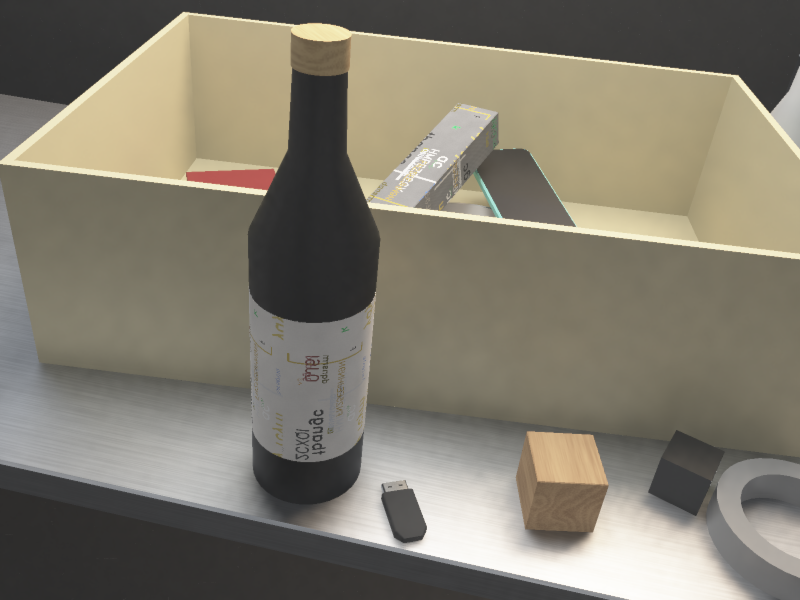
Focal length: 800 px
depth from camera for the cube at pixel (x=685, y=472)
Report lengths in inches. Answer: 21.4
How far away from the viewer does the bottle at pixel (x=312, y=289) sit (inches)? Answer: 17.2
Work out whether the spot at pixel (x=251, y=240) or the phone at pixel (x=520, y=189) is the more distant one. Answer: phone at pixel (x=520, y=189)
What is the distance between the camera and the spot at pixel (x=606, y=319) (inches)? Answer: 22.0
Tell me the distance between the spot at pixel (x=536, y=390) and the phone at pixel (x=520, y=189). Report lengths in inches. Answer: 11.4
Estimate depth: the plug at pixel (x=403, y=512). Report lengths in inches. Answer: 20.7
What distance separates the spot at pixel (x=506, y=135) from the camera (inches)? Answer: 35.5
